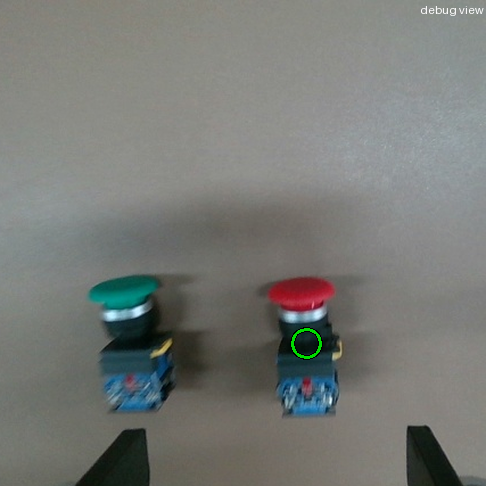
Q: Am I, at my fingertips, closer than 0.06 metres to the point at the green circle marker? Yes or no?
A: No.
